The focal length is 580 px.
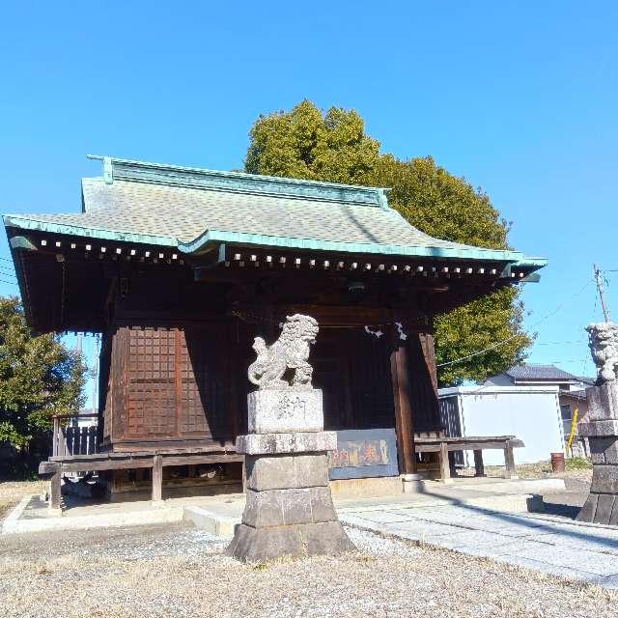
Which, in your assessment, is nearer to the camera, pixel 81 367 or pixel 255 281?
pixel 255 281

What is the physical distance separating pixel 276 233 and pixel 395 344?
126 inches

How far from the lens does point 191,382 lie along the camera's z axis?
11.0 m

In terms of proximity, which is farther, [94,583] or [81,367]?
[81,367]

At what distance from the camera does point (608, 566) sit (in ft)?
15.6

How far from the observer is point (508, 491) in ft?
33.6

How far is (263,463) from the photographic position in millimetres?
5777

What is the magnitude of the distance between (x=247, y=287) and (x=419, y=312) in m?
3.63

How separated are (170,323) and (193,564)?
603 cm

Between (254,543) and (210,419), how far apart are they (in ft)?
18.7

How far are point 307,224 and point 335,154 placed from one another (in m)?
14.5

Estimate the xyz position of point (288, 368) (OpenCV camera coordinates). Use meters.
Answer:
(-0.23, 0.65, 6.41)

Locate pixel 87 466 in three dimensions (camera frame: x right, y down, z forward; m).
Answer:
(-3.62, 2.58, 9.50)

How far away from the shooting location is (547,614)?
3674mm

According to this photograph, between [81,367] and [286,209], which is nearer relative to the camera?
[286,209]

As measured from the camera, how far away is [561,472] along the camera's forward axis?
661 inches

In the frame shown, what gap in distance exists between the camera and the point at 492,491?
9906 mm

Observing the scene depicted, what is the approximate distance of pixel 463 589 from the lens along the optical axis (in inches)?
170

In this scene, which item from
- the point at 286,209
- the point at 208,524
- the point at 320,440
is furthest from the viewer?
the point at 286,209

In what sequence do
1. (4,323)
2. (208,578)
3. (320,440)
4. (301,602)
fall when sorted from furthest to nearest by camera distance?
(4,323), (320,440), (208,578), (301,602)

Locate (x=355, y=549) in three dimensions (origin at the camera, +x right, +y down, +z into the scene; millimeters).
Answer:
(466, 2400, 5789)

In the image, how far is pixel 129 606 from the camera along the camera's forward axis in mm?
4285

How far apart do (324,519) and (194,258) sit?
16.4 feet
